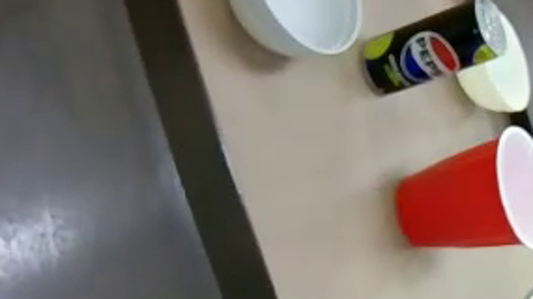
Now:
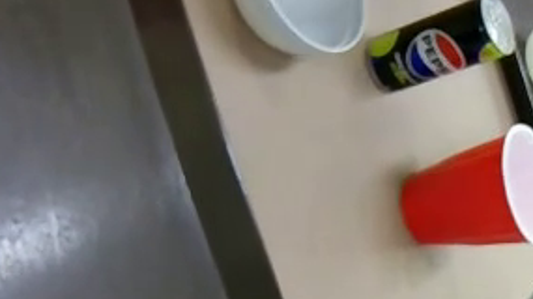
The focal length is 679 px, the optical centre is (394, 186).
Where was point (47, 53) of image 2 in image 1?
[43, 53]
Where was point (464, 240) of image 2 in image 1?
[458, 242]
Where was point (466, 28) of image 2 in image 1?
[460, 31]
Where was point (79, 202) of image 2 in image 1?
[75, 204]
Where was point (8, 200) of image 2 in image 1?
[4, 200]
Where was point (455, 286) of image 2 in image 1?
[448, 289]
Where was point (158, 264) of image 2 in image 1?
[153, 265]
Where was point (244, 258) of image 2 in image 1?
[239, 260]
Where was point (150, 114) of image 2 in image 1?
[146, 115]
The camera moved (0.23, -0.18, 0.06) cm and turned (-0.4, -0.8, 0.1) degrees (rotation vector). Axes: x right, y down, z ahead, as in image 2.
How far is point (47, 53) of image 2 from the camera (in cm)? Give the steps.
In image 1: (43, 53)
Lens distortion: too large to triangulate
Depth by eye ~ 31.2 cm
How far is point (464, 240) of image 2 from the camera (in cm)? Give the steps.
In image 1: (458, 242)
Lens distortion: small
Without the rotation = (458, 242) rotated by (0.4, 0.8, -0.1) degrees = (468, 237)
Parallax in x = 468 - 464 = 4 px, too small to triangulate
Depth by eye ~ 54.0 cm
